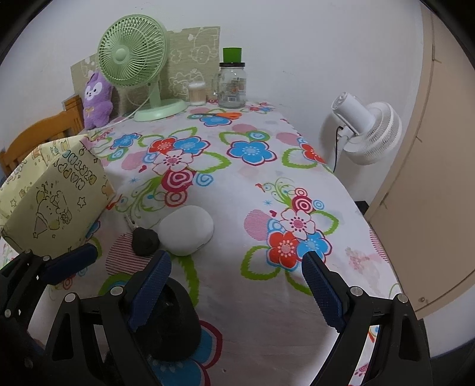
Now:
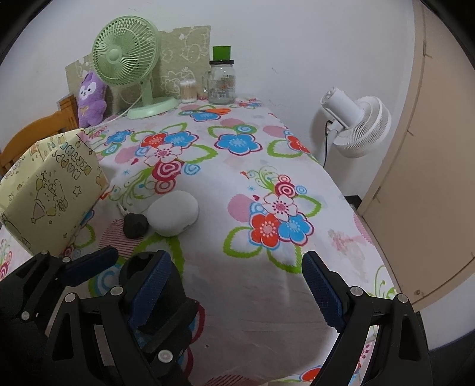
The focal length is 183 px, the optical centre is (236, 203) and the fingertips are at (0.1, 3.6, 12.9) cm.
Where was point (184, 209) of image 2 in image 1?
[198, 226]
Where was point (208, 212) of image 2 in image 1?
[223, 229]
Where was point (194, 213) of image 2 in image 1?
[208, 231]
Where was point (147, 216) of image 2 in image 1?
[157, 232]
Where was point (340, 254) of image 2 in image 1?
[357, 274]
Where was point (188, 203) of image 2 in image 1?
[202, 219]
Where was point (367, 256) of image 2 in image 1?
[381, 275]
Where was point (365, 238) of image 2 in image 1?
[380, 255]
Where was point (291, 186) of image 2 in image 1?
[308, 201]
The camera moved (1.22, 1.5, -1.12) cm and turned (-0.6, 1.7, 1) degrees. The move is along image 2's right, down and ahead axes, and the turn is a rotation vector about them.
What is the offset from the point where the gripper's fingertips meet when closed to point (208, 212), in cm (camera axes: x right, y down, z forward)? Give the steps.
Match in image 1: (223, 229)
Lens distortion: small
Corrected for the turn = (223, 229) rotated by (0.6, -1.7, -1) degrees = (218, 227)
Shift in y = 227 − 212 = 15 px
Pixels from centre = 227 − 203 = 24 px
Depth = (focal length × move down − pixels from centre × move ahead) ÷ shift = (183 × 1.5 − 24 × (-1.12)) ÷ 15 = (274.5 − (-26.88)) ÷ 15 = 301.38 ÷ 15 = 20.1 cm
Right of the camera = (x − centre x) × depth ÷ focal length = (208 − 236) × 20.1 ÷ 183 = -3.1 cm
Down from the camera = (y − centre y) × depth ÷ focal length = (212 − 203) × 20.1 ÷ 183 = 1.0 cm
From the fingertips = (right, down, depth) − fingertips = (-3.1, 1.0, 20.1) − (0.1, 3.6, 12.9) = (-3.2, -2.6, 7.2) cm
Between the fingers? no
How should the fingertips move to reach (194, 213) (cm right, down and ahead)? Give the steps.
Match in image 1: (208, 231)
Lens distortion: small
Corrected for the turn = (208, 231) rotated by (0.6, -1.7, -1) degrees = (203, 230)
Shift in y = 230 − 213 = 17 px
Pixels from centre = 230 − 203 = 27 px
Depth = (focal length × move down − pixels from centre × move ahead) ÷ shift = (183 × 1.5 − 27 × (-1.12)) ÷ 17 = (274.5 − (-30.24)) ÷ 17 = 304.74 ÷ 17 = 17.9 cm
Right of the camera = (x − centre x) × depth ÷ focal length = (194 − 236) × 17.9 ÷ 183 = -4.1 cm
Down from the camera = (y − centre y) × depth ÷ focal length = (213 − 203) × 17.9 ÷ 183 = 1.0 cm
From the fingertips = (right, down, depth) − fingertips = (-4.1, 1.0, 17.9) − (0.1, 3.6, 12.9) = (-4.2, -2.6, 5.0) cm
Between the fingers? no
